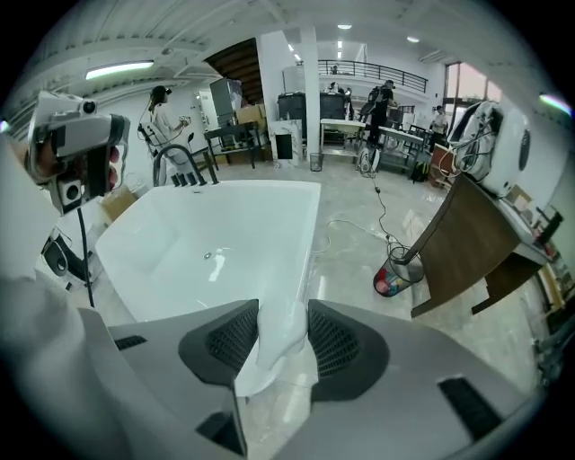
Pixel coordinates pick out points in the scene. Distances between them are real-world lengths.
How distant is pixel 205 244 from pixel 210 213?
0.303 m

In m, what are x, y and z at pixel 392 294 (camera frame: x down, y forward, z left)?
(0.397, 0.699, -0.714)

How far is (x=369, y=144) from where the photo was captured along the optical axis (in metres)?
2.239

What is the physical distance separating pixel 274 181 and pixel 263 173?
6.023 ft

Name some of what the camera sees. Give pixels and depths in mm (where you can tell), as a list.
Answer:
- white bottle (274, 347)
- freestanding bathtub (269, 215): 710 mm
- railed mezzanine (359, 71)

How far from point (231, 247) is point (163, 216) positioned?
2.302 ft

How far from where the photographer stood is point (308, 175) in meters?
2.064

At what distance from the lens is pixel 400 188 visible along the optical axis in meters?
1.695

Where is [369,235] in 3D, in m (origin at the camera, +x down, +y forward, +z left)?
(0.021, 1.104, -0.786)

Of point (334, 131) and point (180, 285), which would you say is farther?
point (334, 131)

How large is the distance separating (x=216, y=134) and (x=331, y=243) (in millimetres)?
2826

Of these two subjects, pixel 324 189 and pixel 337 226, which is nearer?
pixel 337 226

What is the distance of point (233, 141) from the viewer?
8.357 ft

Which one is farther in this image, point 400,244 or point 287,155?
point 287,155

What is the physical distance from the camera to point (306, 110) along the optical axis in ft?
6.427

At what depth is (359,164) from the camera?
6.648 ft

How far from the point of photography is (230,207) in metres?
0.754

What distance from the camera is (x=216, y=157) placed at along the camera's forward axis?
2.924m
